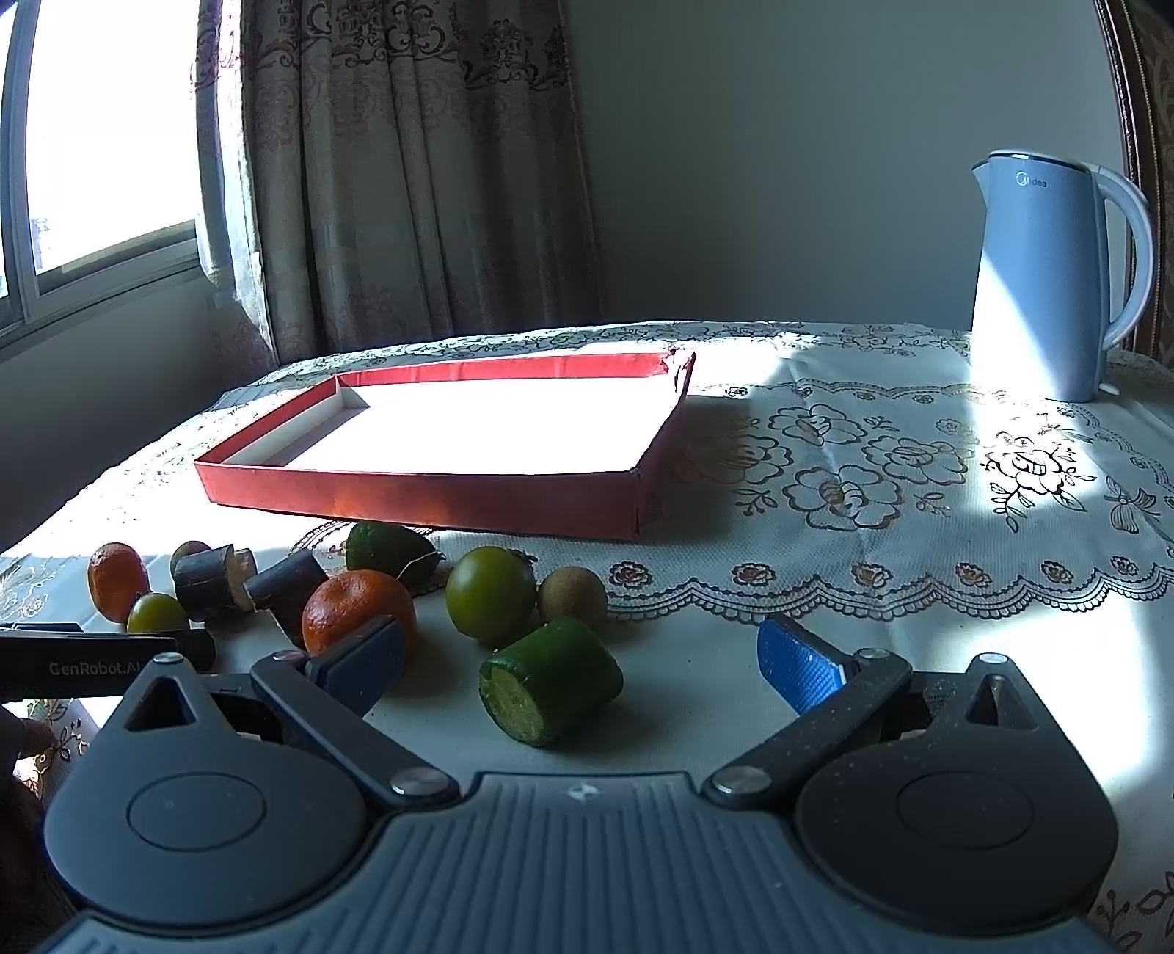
Query: Which vertical edge of the picture, right or left, is nearest to the tall pale blue kettle seen at x=1025, y=289?
Result: Right.
Query: In a mirror-image copy of this picture, where would the tall pale blue kettle seen at x=1025, y=289 be relative to the green fruit seen at x=491, y=594: left or right?
Result: Left.
Query: Towing the green fruit seen at x=491, y=594 and the tall pale blue kettle seen at x=1025, y=289 away from the lens together, is the tall pale blue kettle seen at x=1025, y=289 the trailing one?
Result: No.
